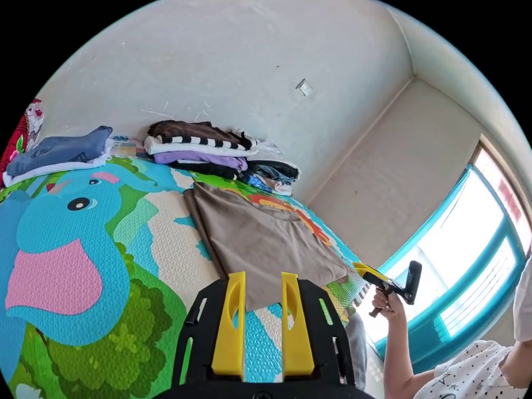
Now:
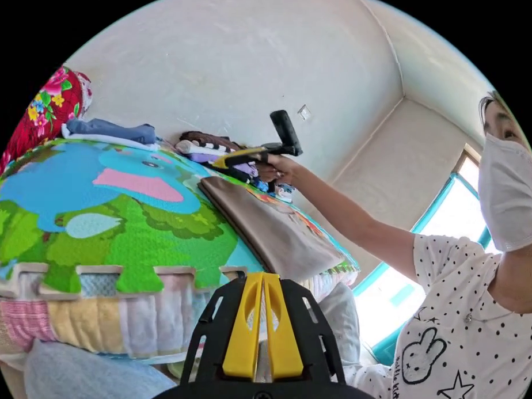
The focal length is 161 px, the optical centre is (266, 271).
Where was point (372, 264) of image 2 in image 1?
[381, 258]
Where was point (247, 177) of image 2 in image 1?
[233, 173]
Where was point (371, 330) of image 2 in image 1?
[376, 326]
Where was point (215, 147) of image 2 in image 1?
[186, 140]
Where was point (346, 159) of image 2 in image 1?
[352, 141]
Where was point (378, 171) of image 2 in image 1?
[389, 155]
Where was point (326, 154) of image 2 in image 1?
[331, 135]
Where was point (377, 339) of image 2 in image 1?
[382, 335]
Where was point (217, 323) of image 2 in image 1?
on the gripper
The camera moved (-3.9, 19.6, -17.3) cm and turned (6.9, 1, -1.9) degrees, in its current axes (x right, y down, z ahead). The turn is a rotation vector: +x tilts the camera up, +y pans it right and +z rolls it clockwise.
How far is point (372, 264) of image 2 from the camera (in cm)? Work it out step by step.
Same point in image 1: (381, 258)
Lens distortion: too large to triangulate
Estimated depth ~ 190.0 cm
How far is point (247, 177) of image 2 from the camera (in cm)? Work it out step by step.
Same point in image 1: (233, 173)
Lens distortion: too large to triangulate
Estimated depth ~ 94.3 cm
